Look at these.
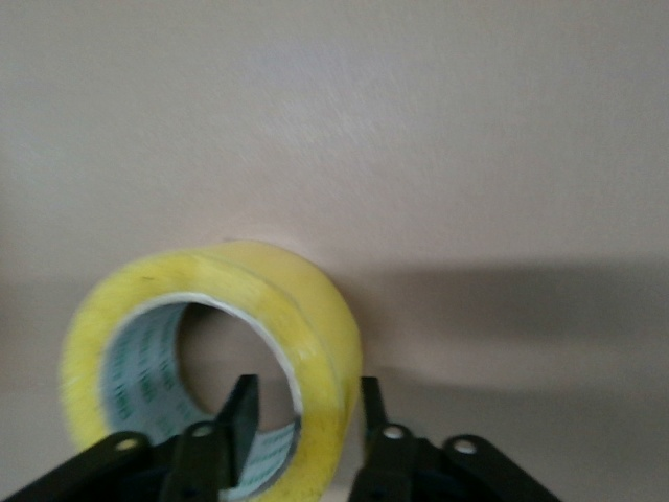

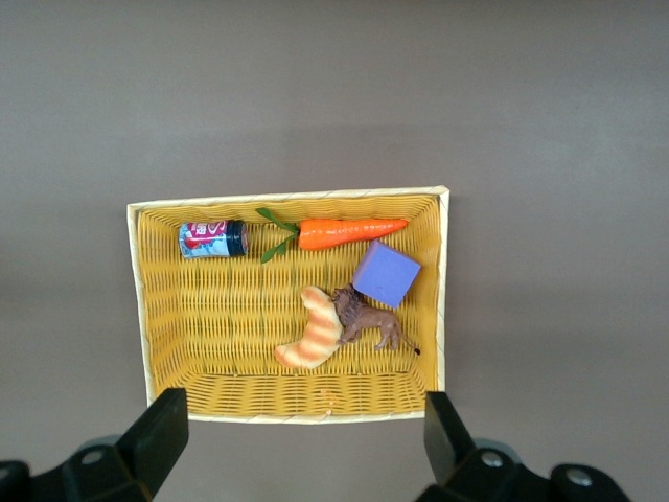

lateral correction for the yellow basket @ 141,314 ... left
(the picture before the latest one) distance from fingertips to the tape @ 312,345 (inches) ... 1.6
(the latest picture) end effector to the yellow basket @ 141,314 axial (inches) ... 13.6
